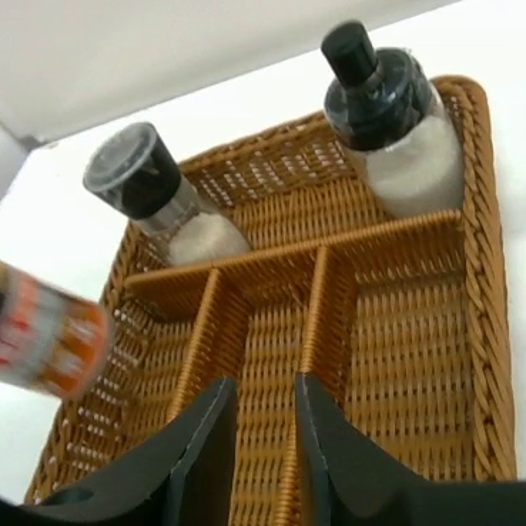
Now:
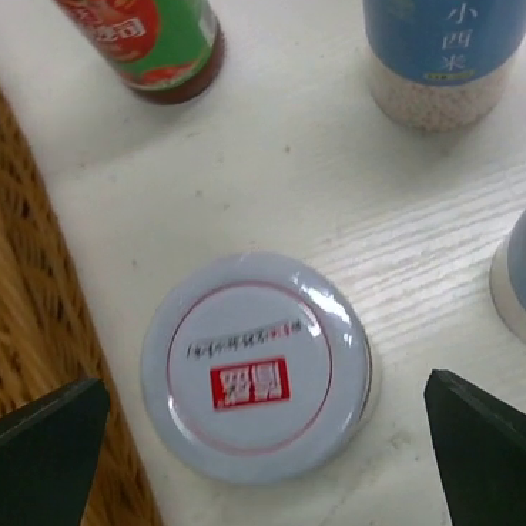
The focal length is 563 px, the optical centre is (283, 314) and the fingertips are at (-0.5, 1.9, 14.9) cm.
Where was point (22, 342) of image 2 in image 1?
[494, 306]
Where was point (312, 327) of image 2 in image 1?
out of view
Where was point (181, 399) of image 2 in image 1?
out of view
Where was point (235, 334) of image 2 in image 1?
out of view
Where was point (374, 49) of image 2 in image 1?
out of view
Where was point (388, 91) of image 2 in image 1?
out of view
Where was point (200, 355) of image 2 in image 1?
out of view
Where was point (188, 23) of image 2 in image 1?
out of view
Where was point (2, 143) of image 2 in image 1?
[494, 197]
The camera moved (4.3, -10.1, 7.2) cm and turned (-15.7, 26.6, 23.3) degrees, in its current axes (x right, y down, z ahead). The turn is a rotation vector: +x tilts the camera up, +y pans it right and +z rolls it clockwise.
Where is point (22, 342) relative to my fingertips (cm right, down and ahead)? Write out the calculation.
Same point in image 1: (494, 306)
Lens distortion: small
Corrected for the turn = (494, 306) rotated by (15.7, -26.6, -23.3) degrees = (180, 122)
Parallax in y = 122 − 342 = -220 px
Pixels from centre = 122 − 314 = -192 px
Depth = (focal length × move down − pixels from centre × move ahead) / parallax = (563 × (-10.1) − (-192) × 7.2) / (-220) = (-5686.3 − (-1382.4)) / (-220) = -4303.9 / (-220) = 19.6 cm
Right of the camera = (x − centre x) × depth / focal length = (22 − 283) × 19.6 / 563 = -9.1 cm
Down from the camera = (y − centre y) × depth / focal length = (342 − 314) × 19.6 / 563 = 1.0 cm
Offset = (right, down, depth) − fingertips = (-9.1, 1.0, 19.6) − (-0.5, 1.9, 14.9) = (-8.6, -0.9, 4.7) cm
Is that point where the fingertips would close? no
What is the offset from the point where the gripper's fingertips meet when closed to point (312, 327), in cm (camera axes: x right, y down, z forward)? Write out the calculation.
Same point in image 1: out of view, so can't triangulate
Depth by eye ≈ 14.3 cm
Right of the camera = (x − centre x) × depth / focal length = (312 − 283) × 14.3 / 563 = 0.7 cm
Down from the camera = (y − centre y) × depth / focal length = (327 − 314) × 14.3 / 563 = 0.3 cm
Offset = (right, down, depth) − fingertips = (0.7, 0.3, 14.3) − (-0.5, 1.9, 14.9) = (1.2, -1.6, -0.6) cm
Is that point where the fingertips would close? maybe
